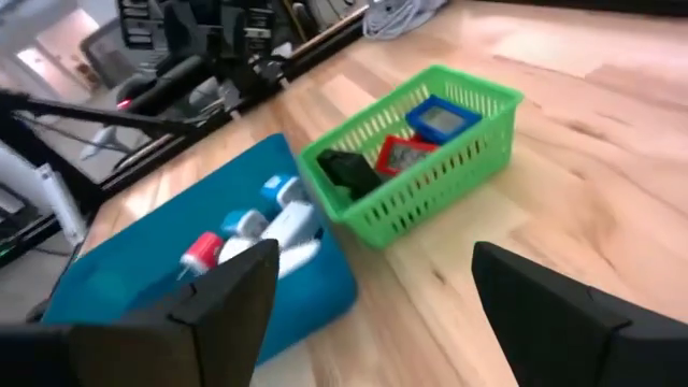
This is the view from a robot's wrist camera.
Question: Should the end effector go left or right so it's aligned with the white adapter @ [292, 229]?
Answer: left

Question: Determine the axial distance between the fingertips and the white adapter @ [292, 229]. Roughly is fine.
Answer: 17 cm

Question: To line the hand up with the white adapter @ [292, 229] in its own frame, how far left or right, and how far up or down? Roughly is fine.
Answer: 5 cm to the left; 7 cm down

